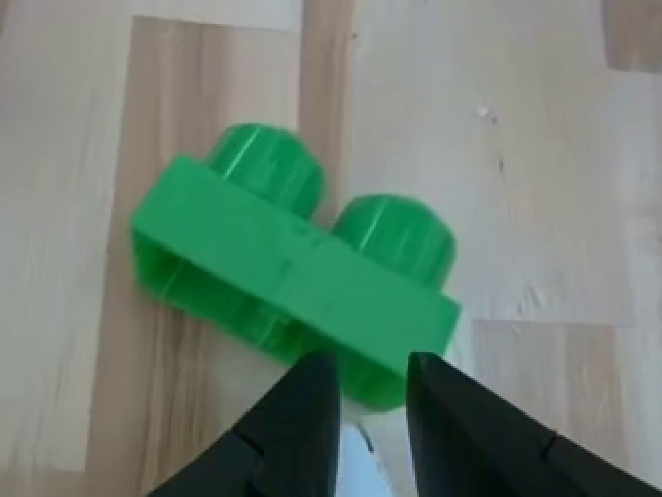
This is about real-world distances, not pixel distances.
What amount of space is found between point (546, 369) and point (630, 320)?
2.7cm

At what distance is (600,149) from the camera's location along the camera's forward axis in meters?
0.18

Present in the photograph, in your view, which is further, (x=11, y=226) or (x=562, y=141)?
(x=562, y=141)

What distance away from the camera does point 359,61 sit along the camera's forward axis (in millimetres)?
175

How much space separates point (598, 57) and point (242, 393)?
13.6cm

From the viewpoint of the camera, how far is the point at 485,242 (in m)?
0.17

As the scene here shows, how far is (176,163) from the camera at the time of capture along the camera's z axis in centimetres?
12.6

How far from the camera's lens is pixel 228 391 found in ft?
0.48

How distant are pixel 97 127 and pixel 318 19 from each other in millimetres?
65

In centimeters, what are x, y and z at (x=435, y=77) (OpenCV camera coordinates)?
(2.8, -4.6, 17.8)

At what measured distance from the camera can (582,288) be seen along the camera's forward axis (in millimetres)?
168

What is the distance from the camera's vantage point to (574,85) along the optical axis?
0.18 metres

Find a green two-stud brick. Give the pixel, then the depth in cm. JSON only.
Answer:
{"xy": [294, 272], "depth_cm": 12.4}

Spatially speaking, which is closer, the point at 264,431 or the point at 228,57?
the point at 264,431

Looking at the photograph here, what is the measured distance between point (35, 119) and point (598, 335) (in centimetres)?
14.8

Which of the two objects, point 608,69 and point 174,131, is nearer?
point 174,131

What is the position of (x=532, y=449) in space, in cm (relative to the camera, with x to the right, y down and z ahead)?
(2.2, 2.2, 7.1)

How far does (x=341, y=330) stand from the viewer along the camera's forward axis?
12.1cm
